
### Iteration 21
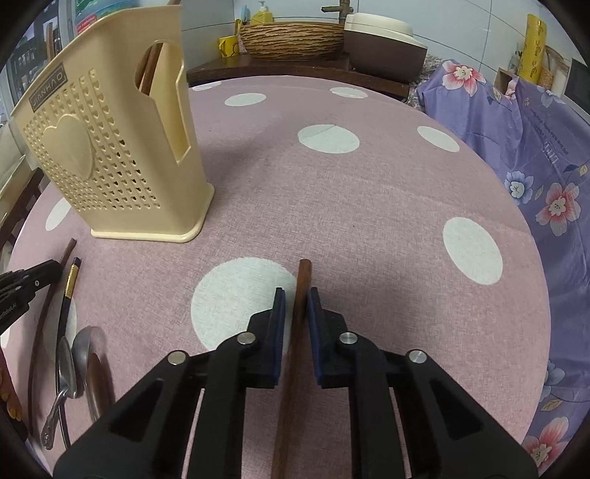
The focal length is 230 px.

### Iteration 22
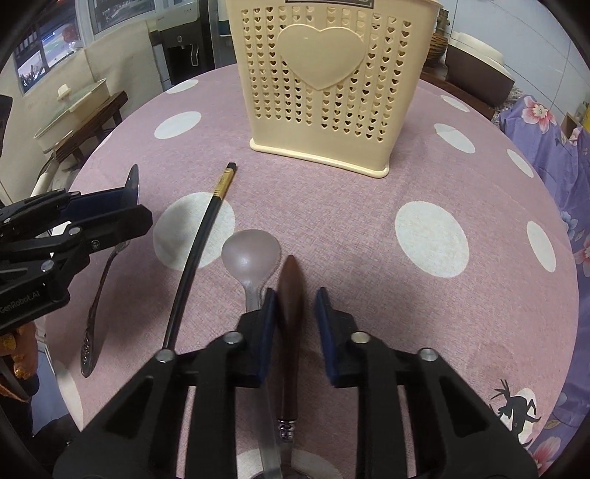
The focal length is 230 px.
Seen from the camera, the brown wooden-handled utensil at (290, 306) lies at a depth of 117 millimetres.
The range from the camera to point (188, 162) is 200 millimetres.
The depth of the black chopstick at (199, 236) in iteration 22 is 149 millimetres.
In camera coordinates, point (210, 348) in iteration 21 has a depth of 112 millimetres.
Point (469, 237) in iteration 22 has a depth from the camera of 152 millimetres.
